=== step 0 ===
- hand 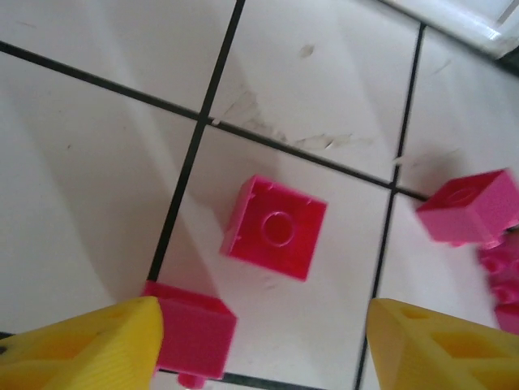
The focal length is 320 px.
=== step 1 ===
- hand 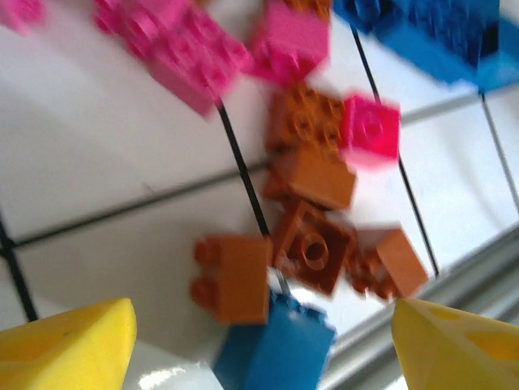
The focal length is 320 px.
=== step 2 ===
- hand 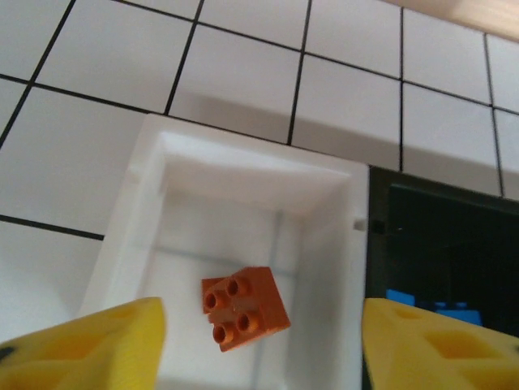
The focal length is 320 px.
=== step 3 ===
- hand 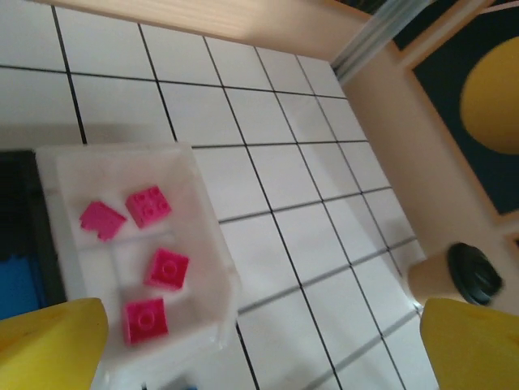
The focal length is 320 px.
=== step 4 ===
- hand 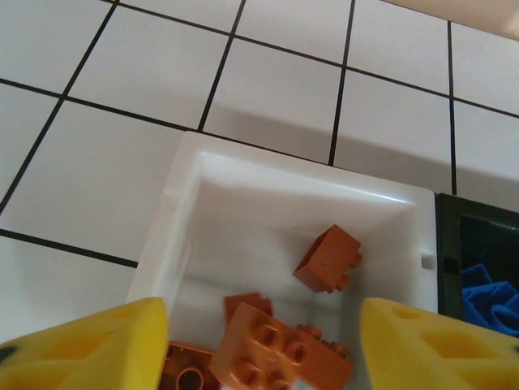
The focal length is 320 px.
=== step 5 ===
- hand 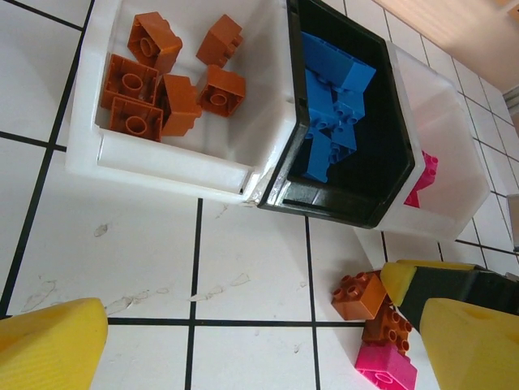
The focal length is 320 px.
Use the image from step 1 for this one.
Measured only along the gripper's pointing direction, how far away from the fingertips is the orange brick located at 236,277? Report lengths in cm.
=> approximately 2.2 centimetres
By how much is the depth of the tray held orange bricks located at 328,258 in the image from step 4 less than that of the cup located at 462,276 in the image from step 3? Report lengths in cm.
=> 23.9 centimetres
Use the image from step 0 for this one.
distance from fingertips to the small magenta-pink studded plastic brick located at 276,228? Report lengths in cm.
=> approximately 4.0 centimetres
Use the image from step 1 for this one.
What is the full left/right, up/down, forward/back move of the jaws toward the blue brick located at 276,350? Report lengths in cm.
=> right by 0.5 centimetres / down by 3.5 centimetres / forward by 1.5 centimetres
